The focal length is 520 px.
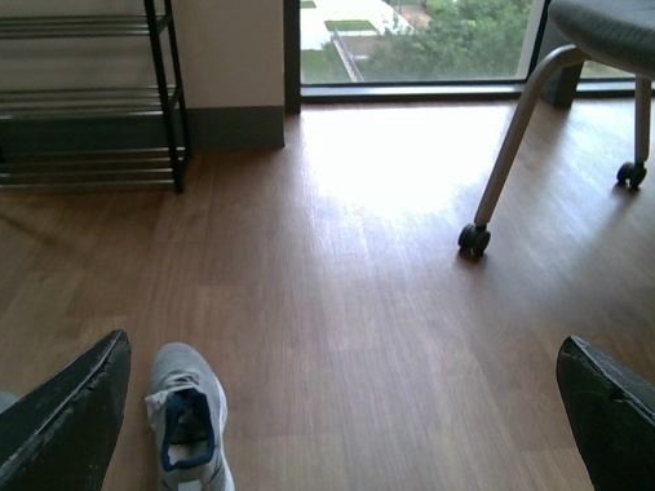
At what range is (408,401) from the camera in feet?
2.321

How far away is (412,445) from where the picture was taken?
0.653 m

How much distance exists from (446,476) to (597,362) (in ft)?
1.951

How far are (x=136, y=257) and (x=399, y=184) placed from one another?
0.630 m

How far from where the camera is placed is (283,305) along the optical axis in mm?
857

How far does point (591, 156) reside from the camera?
1.392 metres

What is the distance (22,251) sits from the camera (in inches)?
38.15

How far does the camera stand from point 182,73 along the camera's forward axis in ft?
3.930

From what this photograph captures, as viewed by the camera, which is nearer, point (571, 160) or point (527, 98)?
point (527, 98)

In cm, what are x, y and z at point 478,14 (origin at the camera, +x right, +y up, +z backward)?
(47.3, 72.4, -161.3)

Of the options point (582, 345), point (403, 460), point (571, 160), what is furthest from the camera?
point (571, 160)

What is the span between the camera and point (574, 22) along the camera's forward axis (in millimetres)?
718

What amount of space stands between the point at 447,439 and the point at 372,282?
1.059 ft

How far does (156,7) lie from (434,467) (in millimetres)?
1061

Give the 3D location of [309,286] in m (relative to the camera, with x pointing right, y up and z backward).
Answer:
(-0.033, -0.071, -0.902)

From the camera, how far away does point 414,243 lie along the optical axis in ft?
3.362

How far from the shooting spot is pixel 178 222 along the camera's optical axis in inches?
42.30

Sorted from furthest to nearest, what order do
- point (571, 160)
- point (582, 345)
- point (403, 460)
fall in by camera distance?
point (571, 160), point (403, 460), point (582, 345)

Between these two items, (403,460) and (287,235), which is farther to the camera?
(287,235)

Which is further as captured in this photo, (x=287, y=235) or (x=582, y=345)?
(x=287, y=235)

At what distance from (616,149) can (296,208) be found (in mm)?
942

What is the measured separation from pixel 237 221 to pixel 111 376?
1012 millimetres

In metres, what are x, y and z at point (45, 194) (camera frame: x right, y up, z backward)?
(-0.660, 0.120, -1.166)
